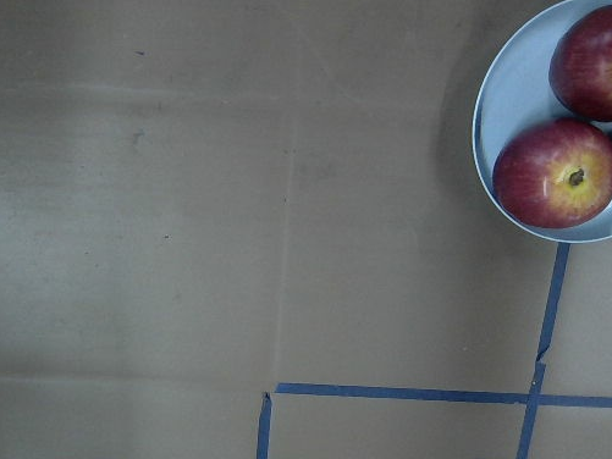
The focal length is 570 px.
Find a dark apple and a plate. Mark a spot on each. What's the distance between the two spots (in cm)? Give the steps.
Dark apple: pixel (556, 175), depth ~ 38.5 cm
Plate: pixel (517, 99), depth ~ 43.1 cm
Difference in the image plane ~ 6.6 cm
Depth difference = 43.1 - 38.5 = 4.6 cm
Straight-line distance = sqrt(difference in the image plane**2 + depth difference**2) = sqrt(6.6**2 + 4.6**2) = 8.0 cm
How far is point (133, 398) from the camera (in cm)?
49.7
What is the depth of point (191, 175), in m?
0.449
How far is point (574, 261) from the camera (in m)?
0.474
